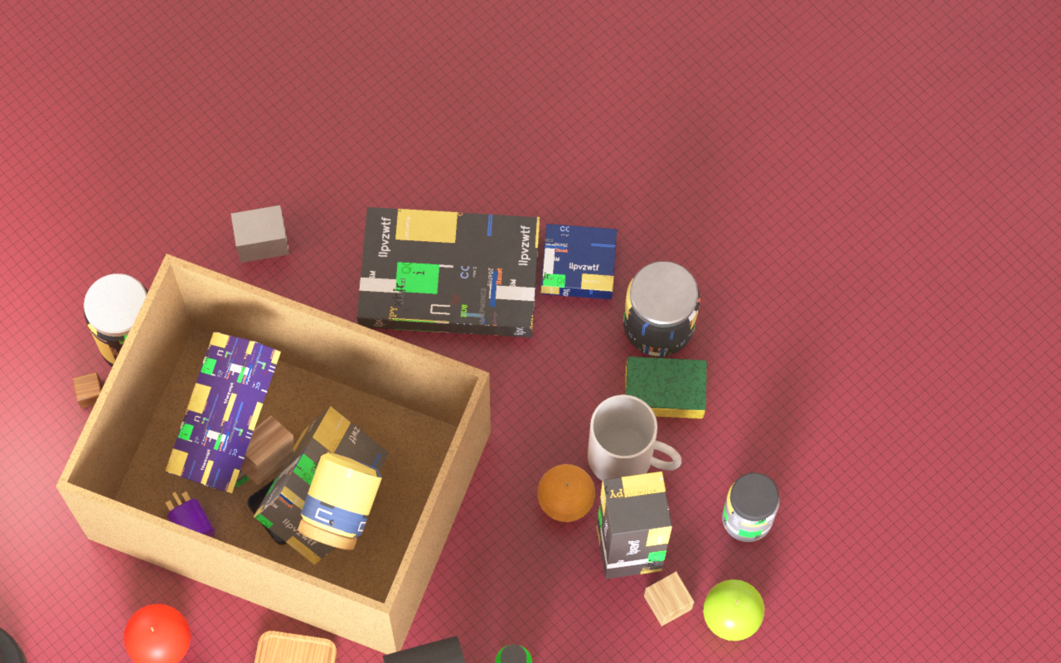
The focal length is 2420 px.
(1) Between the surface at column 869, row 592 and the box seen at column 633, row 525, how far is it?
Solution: The 3D distance between the box seen at column 633, row 525 and the surface at column 869, row 592 comes to 0.35 m.
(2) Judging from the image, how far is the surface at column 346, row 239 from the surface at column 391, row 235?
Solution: The distance of the surface at column 346, row 239 from the surface at column 391, row 235 is about 0.07 m.
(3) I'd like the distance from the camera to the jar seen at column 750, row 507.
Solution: Seen from the camera, the jar seen at column 750, row 507 lies at a depth of 2.81 m.
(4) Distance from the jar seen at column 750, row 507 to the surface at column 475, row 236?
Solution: A string stretched from the surface at column 475, row 236 to the jar seen at column 750, row 507 would measure 0.49 m.
